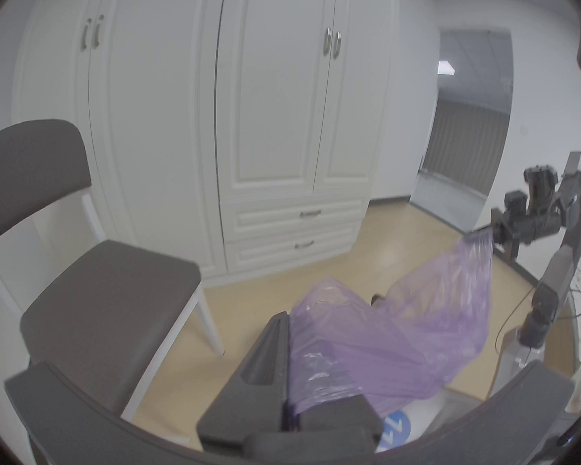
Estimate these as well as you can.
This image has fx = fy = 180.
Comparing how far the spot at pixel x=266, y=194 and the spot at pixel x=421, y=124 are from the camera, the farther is the spot at pixel x=421, y=124.
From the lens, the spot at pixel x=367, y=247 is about 124.1 cm away.
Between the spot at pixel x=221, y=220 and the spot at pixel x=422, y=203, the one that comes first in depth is the spot at pixel x=221, y=220.
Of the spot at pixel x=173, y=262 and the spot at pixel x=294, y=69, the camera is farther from the spot at pixel x=294, y=69.
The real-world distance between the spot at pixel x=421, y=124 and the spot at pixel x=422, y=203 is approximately 114.1 cm.
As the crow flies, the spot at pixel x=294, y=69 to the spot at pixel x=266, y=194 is 46.7 cm.
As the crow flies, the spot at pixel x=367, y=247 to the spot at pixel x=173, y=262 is 120.7 cm.
